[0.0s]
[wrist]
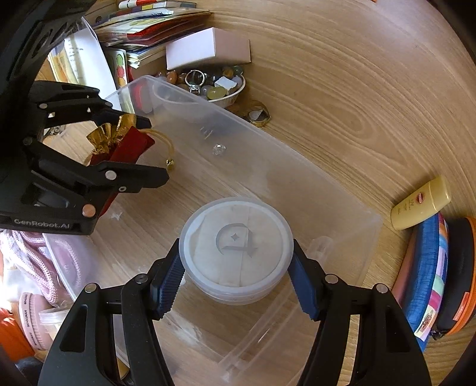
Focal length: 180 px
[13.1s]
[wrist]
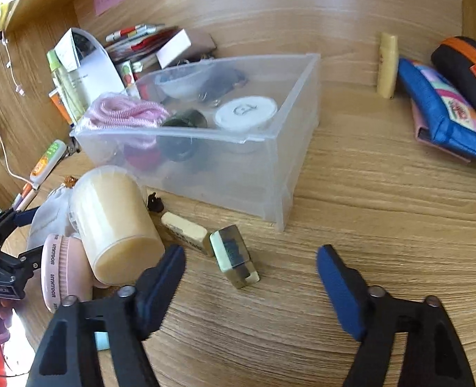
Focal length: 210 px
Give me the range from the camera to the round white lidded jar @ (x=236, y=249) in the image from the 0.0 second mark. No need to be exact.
The depth is 4in.
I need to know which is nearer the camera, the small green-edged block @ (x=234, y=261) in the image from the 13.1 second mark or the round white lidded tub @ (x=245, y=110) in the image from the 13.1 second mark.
The closer one is the small green-edged block.
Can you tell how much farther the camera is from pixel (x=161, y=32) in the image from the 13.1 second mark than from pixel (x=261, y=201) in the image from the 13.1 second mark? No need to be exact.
That's about 5in.
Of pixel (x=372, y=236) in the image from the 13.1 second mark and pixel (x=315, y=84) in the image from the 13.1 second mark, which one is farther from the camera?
The farther one is pixel (x=315, y=84) in the image from the 13.1 second mark.
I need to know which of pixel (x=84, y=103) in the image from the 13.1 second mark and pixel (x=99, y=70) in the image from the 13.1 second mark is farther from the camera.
Looks like pixel (x=84, y=103) in the image from the 13.1 second mark.
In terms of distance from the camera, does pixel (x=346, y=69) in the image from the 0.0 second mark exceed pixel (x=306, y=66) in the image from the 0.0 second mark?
No
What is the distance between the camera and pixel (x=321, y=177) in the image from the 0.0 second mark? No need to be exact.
That's 4in.
